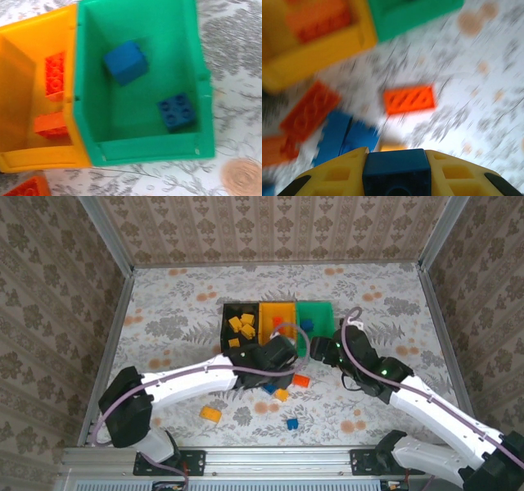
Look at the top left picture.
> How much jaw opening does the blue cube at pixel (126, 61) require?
0.044 meters
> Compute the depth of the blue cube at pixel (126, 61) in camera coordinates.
0.288 meters
